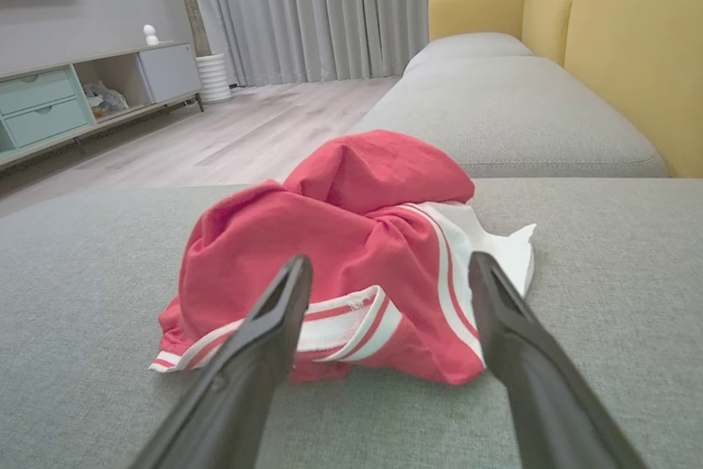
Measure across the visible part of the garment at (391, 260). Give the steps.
Actual span ≈ 20.6 cm
Endpoints: (186, 245), (533, 271)
Span in the image = √((533 - 186)² + (271 - 245)²) = 348 px
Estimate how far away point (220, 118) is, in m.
2.660
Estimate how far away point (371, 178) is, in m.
0.224
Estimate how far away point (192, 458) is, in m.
0.058
